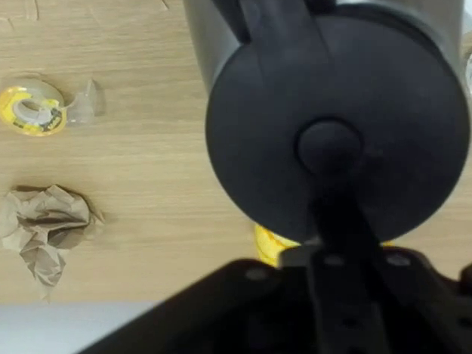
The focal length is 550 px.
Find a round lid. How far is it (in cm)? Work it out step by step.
Position in the image: (356, 126)
Opposite edges: (205, 127), (469, 124)
Size in pixels = √((469 - 205)² + (127 - 124)²) = 264 px
Physical size ≈ 7.2 cm
Distance = focal length · physical size / size in pixels = 550 · 7.2 / 264 = 15.0 cm
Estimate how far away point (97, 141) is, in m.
0.51
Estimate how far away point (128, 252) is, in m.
0.67
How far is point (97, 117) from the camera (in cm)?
48.1
